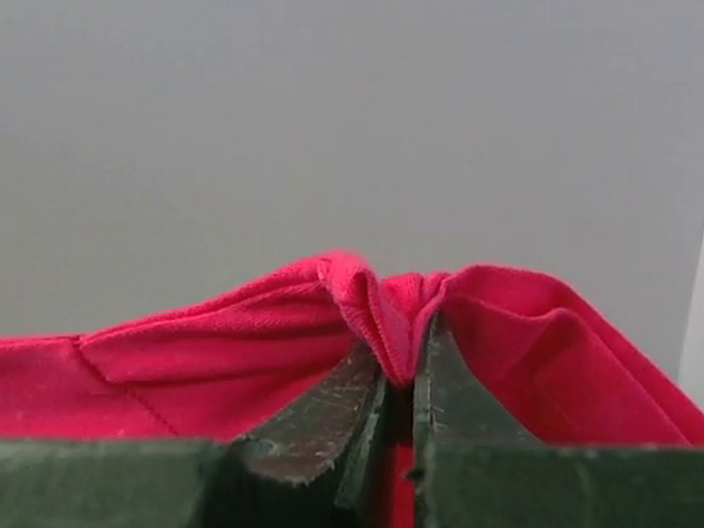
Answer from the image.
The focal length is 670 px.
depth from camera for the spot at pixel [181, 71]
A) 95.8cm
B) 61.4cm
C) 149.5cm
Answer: B)
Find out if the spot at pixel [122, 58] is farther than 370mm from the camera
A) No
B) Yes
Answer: B)
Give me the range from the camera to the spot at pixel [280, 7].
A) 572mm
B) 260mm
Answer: A)
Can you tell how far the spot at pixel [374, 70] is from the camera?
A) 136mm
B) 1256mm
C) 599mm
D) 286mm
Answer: C)
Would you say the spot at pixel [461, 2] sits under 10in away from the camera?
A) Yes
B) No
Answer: B)
